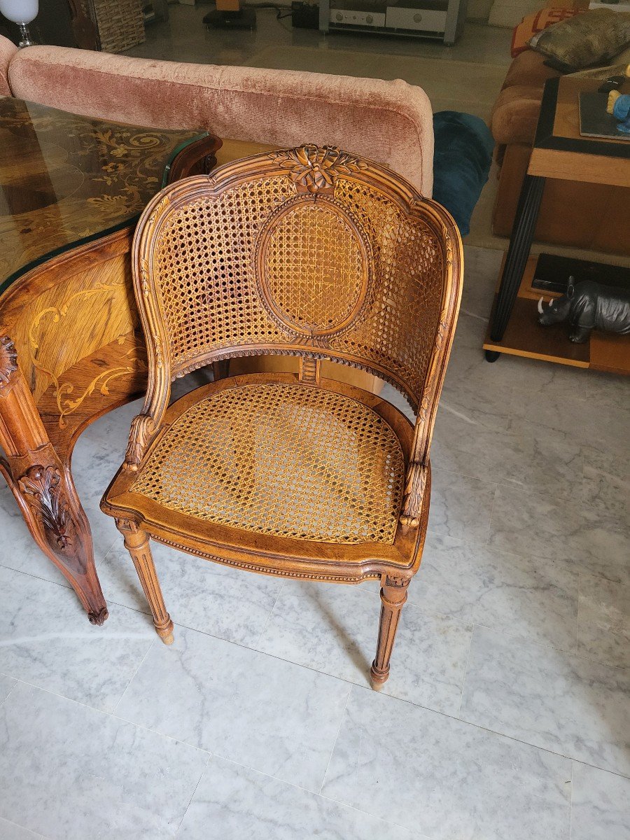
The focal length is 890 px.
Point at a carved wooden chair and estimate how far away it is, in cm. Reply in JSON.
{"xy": [290, 428], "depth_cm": 147.0}
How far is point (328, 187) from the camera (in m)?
1.378
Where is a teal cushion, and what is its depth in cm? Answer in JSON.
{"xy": [460, 163], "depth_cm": 225.4}
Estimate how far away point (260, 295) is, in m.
1.493
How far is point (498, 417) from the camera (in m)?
2.043
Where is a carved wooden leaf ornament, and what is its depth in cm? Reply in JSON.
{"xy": [47, 501], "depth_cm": 140.6}
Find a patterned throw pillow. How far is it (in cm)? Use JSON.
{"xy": [537, 26], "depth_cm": 350.7}
